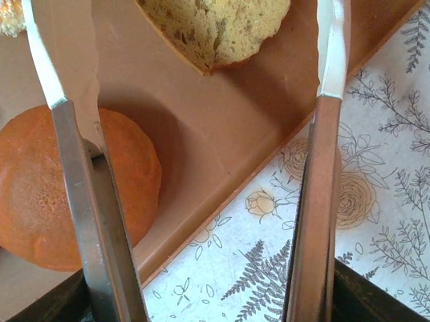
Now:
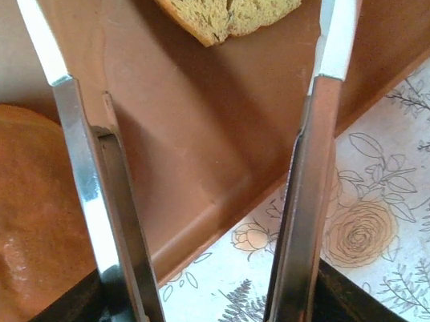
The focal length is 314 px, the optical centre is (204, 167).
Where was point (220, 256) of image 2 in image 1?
[238, 220]
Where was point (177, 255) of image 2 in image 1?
[205, 215]
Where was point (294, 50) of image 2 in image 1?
[277, 64]
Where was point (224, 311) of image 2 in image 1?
[244, 270]
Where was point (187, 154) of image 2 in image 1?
[209, 138]
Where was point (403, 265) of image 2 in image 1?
[386, 227]
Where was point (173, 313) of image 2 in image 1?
[203, 271]
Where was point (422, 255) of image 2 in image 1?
[400, 217]
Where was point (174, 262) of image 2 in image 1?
[203, 220]
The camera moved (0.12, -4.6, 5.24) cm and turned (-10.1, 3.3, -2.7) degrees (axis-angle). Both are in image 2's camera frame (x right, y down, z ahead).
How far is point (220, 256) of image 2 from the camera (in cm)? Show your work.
Same point in image 1: (238, 220)
Lens distortion: small
With the camera's turn undone = (238, 220) rotated by (10.1, -3.3, 2.7) degrees = (218, 165)
Disparity in y = 165 - 256 = -91 px
Pixels from centre = 165 - 167 = -2 px
Depth = (focal length × move down - pixels from centre × move ahead) / disparity = (314 × (-4.6) - (-2) × 5.24) / (-91) = (-1444.4 - (-10.48)) / (-91) = -1433.92 / (-91) = 15.8 cm
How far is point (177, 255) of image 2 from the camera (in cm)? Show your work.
Same point in image 1: (205, 215)
Lens distortion: small
With the camera's turn undone = (205, 215) rotated by (10.1, -3.3, 2.7) degrees = (186, 159)
Disparity in y = 159 - 255 = -96 px
Pixels from centre = 159 - 167 = -8 px
Depth = (focal length × move down - pixels from centre × move ahead) / disparity = (314 × (-4.6) - (-8) × 5.24) / (-96) = (-1444.4 - (-41.92)) / (-96) = -1402.48 / (-96) = 14.6 cm
